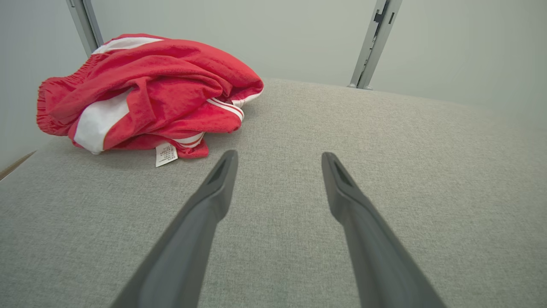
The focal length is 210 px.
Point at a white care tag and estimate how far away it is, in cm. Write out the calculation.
Pixel: (166, 151)
Edges: (156, 156), (176, 149)
Size in the image = √((176 − 156)² + (156 − 149)²) = 21 px
Actual size ≈ 2.6 cm
Distance = focal length × actual size / size in the image = 210 × 2.6 / 21 = 26.0 cm
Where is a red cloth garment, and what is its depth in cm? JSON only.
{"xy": [158, 90], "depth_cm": 20.9}
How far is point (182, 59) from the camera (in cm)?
22.7
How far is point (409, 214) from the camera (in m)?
0.217
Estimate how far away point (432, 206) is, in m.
0.227
